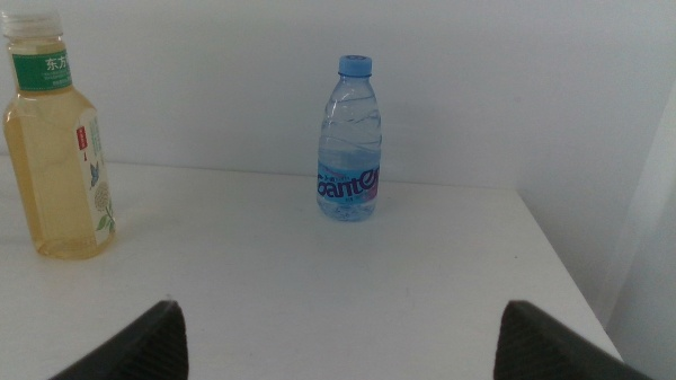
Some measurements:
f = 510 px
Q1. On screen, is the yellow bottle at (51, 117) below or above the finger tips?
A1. above

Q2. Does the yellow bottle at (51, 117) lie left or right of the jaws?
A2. left

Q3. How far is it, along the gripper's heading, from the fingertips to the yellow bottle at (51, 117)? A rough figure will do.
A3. ~29 centimetres

